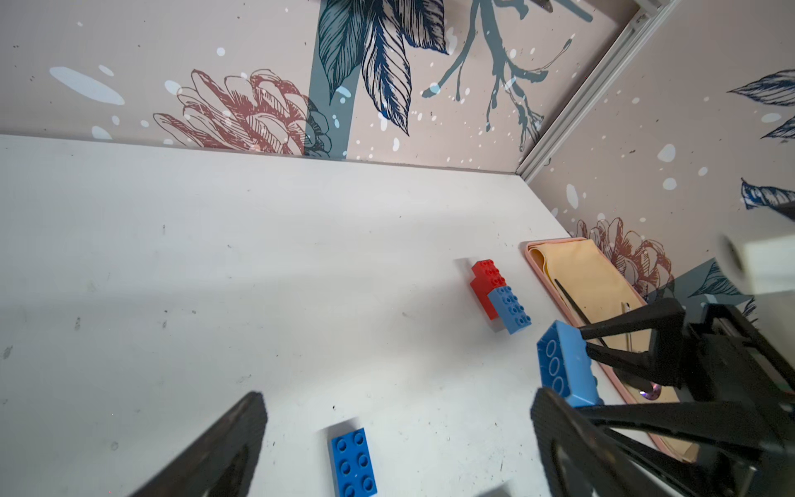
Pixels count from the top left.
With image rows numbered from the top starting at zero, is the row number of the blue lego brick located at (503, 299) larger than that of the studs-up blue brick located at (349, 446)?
no
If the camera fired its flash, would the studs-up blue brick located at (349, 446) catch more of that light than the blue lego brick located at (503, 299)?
yes
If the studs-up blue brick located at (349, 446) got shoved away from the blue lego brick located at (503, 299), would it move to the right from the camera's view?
no
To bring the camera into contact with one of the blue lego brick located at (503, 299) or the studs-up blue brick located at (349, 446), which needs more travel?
the blue lego brick
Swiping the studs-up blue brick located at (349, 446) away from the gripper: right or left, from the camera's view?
left
